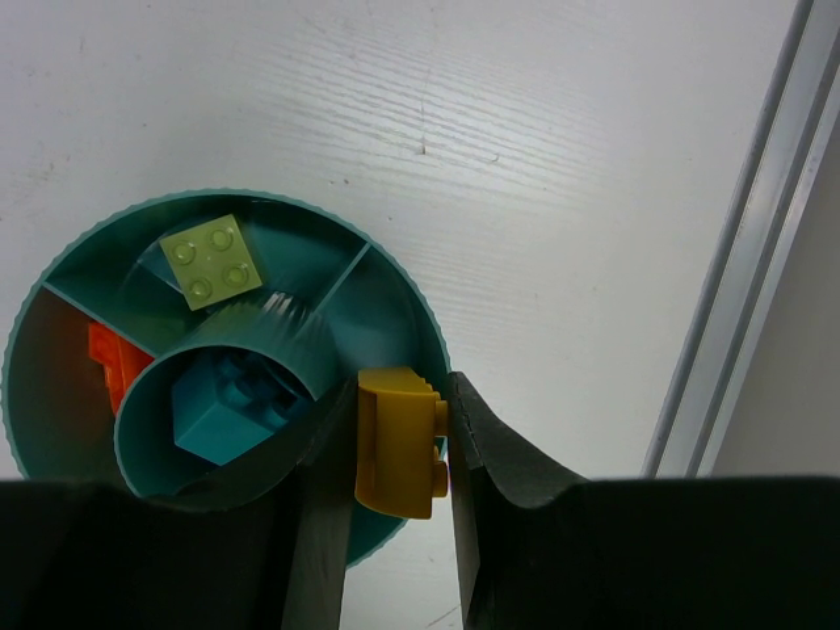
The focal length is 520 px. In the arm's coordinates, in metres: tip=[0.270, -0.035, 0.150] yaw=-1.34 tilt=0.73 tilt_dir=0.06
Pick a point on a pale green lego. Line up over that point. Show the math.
Pale green lego: pixel (208, 255)
Spot straight below the gripper: (404, 385)
Gap right in the picture ≈ -0.071 m
Gap up in the picture ≈ 0.035 m
Picture right, in the arm's axes = (cos(yaw), sin(yaw)) = (cos(-1.34), sin(-1.34)) = (0.229, -0.973)
Picture up, in the arm's axes = (-sin(yaw), cos(yaw)) = (0.973, 0.229)
Move = gap right × picture right + gap up × picture up = -0.071 × (0.229, -0.973) + 0.035 × (0.973, 0.229) = (0.018, 0.077) m
Goal = tip + move = (0.270, -0.035) + (0.018, 0.077) = (0.288, 0.042) m
Distance to move = √(0.018² + 0.077²) = 0.079 m
Lined up before moving (within 0.02 m)? 0.079 ≥ 0.02, so no
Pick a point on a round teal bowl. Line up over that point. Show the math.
Round teal bowl: pixel (351, 314)
Spot straight below the gripper: (404, 385)
Gap right in the picture ≈ -0.014 m
Gap up in the picture ≈ 0.010 m
Picture right, in the arm's axes = (cos(yaw), sin(yaw)) = (cos(-1.34), sin(-1.34)) = (0.229, -0.973)
Picture up, in the arm's axes = (-sin(yaw), cos(yaw)) = (0.973, 0.229)
Move = gap right × picture right + gap up × picture up = -0.014 × (0.229, -0.973) + 0.010 × (0.973, 0.229) = (0.007, 0.016) m
Goal = tip + move = (0.270, -0.035) + (0.007, 0.016) = (0.277, -0.019) m
Distance to move = √(0.007² + 0.016²) = 0.017 m
Lined up before moving (within 0.02 m)? 0.017 < 0.02, so yes
